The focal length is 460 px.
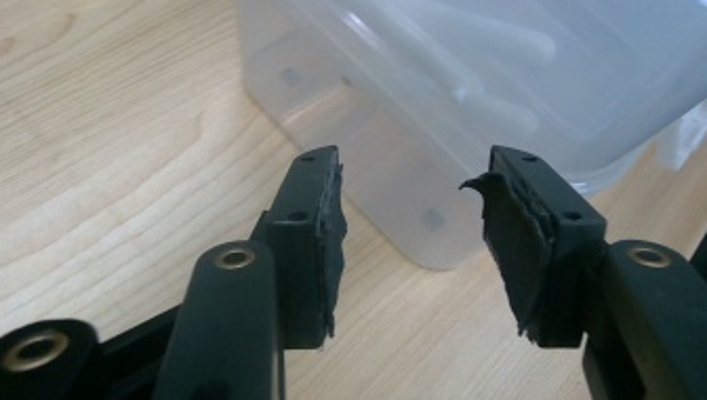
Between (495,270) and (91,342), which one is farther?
(495,270)

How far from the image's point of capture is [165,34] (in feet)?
0.901

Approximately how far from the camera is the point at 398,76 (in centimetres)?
15.5

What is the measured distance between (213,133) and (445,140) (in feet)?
0.484

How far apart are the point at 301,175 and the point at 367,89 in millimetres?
78

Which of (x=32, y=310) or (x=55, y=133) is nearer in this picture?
(x=32, y=310)

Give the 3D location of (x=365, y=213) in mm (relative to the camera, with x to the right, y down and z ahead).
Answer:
(7, 7, 247)

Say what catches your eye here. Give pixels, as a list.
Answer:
- box [485,66]

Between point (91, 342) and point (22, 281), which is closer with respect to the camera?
point (91, 342)

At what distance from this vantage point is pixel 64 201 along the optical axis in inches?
8.96

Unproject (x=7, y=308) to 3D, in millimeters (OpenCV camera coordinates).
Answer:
(-148, 46, 206)

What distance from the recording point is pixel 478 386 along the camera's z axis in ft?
0.736

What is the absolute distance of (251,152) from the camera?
0.253m

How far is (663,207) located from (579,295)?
0.263 m

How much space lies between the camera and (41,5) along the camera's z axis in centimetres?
26.9

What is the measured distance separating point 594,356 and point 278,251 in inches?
2.27

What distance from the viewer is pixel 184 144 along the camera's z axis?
24.9 centimetres

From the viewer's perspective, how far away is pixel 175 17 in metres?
0.281
